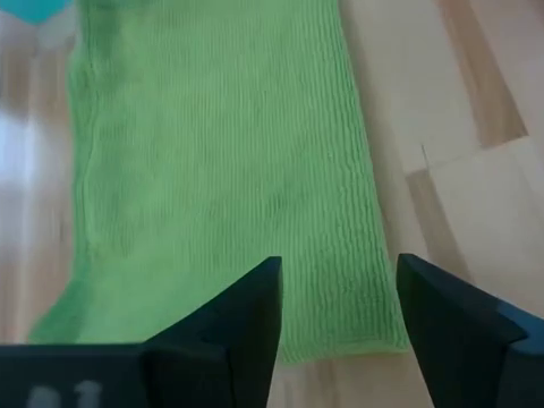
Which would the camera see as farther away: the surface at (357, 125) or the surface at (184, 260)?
surface at (184, 260)
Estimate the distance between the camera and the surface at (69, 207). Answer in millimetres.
221
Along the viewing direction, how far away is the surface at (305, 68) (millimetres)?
166
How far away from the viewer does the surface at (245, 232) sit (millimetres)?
160
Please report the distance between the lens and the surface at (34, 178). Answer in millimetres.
245
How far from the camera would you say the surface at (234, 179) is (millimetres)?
169
